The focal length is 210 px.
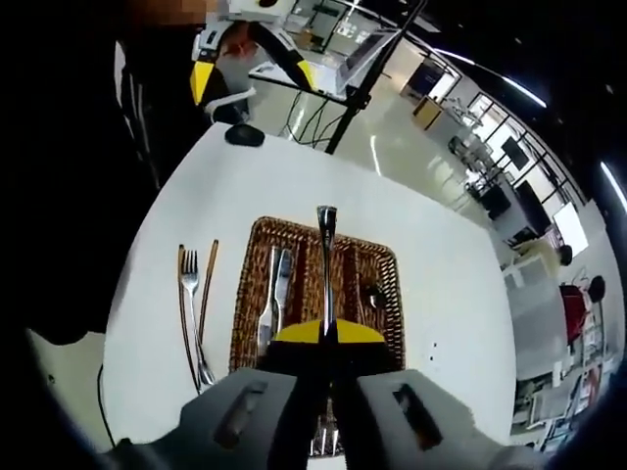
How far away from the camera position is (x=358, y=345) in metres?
0.083

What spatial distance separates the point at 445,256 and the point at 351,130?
8.303ft

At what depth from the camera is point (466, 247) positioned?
59.9 cm

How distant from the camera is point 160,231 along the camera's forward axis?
26.3 cm

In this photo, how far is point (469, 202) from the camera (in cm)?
309.8

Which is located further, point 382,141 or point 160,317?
point 382,141

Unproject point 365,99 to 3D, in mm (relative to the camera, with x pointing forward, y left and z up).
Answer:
(588, -137, 434)

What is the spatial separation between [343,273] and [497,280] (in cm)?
71.8

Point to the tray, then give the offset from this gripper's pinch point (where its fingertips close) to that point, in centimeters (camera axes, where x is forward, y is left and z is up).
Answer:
[384, 262], offset (25.5, -10.3, -1.1)

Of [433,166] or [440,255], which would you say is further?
[433,166]

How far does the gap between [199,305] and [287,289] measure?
0.138 meters

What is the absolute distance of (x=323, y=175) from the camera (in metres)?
0.492

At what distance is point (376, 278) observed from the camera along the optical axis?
376 mm

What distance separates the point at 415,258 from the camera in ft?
1.511

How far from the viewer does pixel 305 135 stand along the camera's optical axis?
2.086 meters

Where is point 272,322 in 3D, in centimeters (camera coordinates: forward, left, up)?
(26.8, 7.4, -13.5)

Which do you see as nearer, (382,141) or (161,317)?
(161,317)

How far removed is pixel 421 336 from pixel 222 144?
61.8 centimetres
